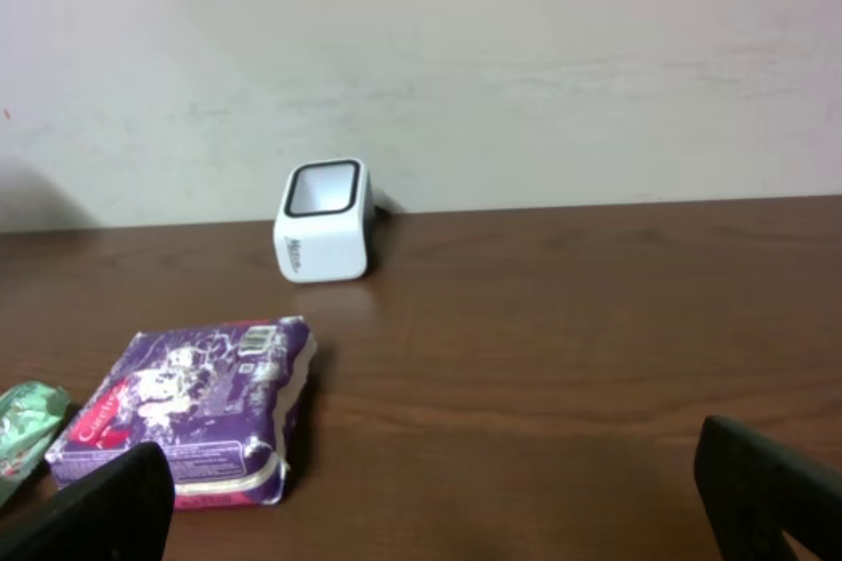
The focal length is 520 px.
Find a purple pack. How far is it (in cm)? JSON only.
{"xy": [201, 390], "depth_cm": 30.0}
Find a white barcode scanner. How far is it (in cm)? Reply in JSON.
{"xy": [324, 215], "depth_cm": 49.4}
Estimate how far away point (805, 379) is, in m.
0.32
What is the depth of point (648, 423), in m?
0.31
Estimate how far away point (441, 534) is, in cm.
26.9
